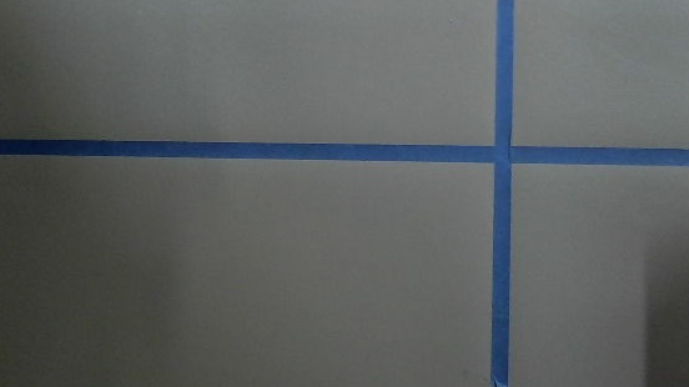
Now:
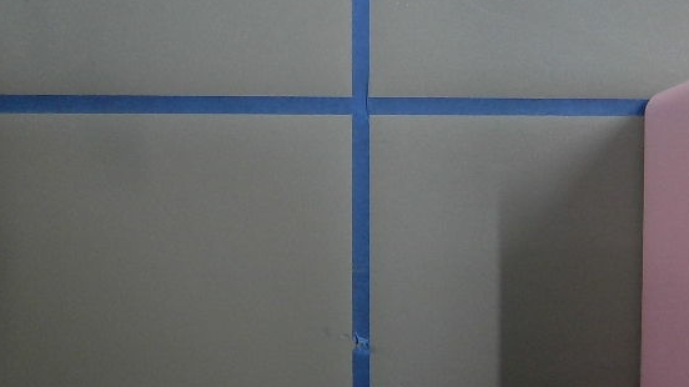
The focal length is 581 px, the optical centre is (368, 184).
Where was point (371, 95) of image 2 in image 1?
[513, 144]
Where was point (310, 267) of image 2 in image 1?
[450, 309]
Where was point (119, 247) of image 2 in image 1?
[275, 281]
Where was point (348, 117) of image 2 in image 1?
[491, 166]
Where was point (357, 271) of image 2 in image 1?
[497, 316]
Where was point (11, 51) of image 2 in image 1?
[193, 104]
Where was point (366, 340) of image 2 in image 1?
[504, 385]
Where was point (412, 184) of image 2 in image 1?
[554, 232]
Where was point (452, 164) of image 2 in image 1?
[595, 213]
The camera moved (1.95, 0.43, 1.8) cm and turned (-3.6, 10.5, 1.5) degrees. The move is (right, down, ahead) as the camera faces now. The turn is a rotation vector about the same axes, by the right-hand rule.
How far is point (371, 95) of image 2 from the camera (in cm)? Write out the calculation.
Match in image 1: (513, 144)
Lens distortion: small
Without the rotation = (513, 144) rotated by (3.6, -10.5, -1.5) degrees = (403, 106)
Parallax in x = 403 - 371 = 32 px
Pixels from centre = 403 - 368 = 35 px
Depth = (focal length * move right - pixels from centre * move ahead) / parallax = (581 * 1.95 - 35 * 1.8) / 32 = (1132.95 - 63) / 32 = 1069.95 / 32 = 33.4 cm
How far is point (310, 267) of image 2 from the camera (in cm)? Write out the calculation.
Match in image 1: (450, 309)
Lens distortion: small
Without the rotation = (450, 309) rotated by (3.6, -10.5, -1.5) degrees = (345, 269)
Parallax in x = 345 - 310 = 35 px
Pixels from centre = 345 - 368 = -23 px
Depth = (focal length * move right - pixels from centre * move ahead) / parallax = (581 * 1.95 - (-23) * 1.8) / 35 = (1132.95 - (-41.4)) / 35 = 1174.35 / 35 = 33.6 cm
